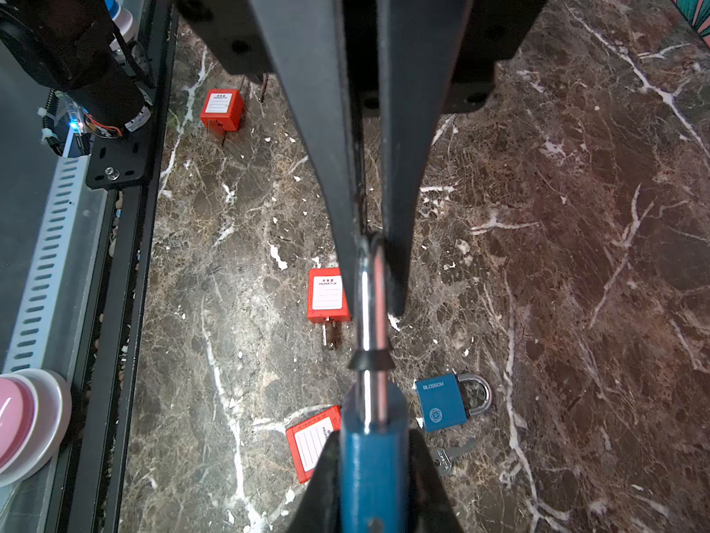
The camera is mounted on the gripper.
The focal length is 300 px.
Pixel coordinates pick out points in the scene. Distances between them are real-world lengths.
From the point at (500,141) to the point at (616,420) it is 28.5 cm.
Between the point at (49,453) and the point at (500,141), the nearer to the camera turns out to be the point at (49,453).
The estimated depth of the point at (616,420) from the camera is 23.7 cm.
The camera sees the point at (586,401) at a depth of 24.4 cm.
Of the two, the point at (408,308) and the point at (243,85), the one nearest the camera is the point at (408,308).
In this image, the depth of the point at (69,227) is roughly 35.6 cm.
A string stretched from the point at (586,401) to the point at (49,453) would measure 45.5 cm.
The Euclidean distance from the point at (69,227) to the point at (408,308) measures 38.7 cm.
